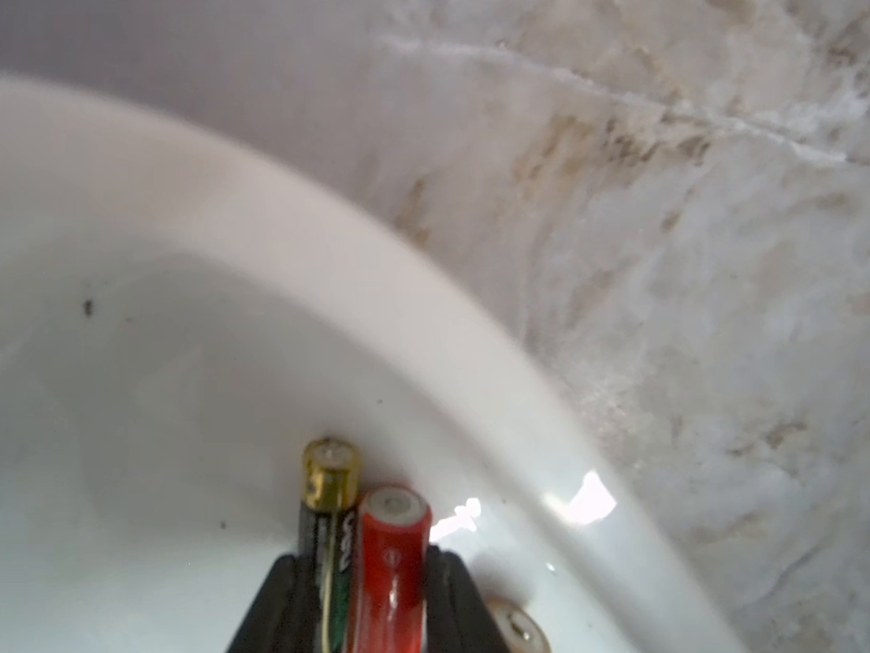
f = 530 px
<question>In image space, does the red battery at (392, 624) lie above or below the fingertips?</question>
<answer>The red battery at (392, 624) appears below the fingertips in the picture.</answer>
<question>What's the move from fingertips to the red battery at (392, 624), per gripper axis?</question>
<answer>Move the gripper 0.003m right, 0.004m down and 0.005m back.</answer>
